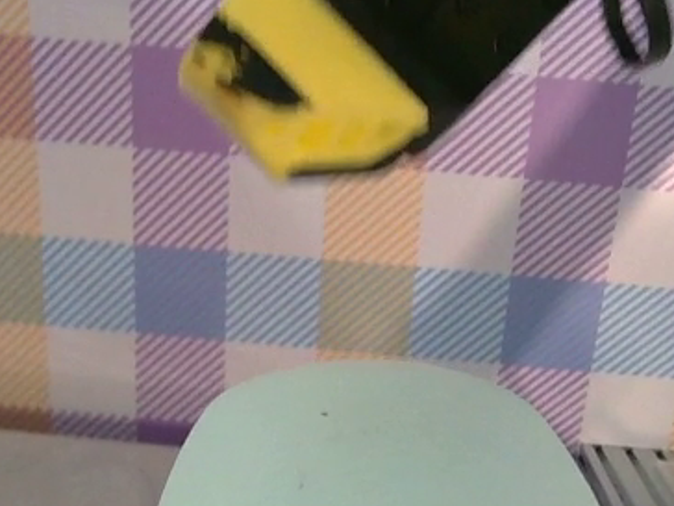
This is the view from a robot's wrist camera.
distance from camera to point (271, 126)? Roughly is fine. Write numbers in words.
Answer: fifteen centimetres
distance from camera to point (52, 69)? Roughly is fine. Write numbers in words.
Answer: sixty-six centimetres
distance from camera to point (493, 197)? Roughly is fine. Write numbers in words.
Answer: sixty-five centimetres
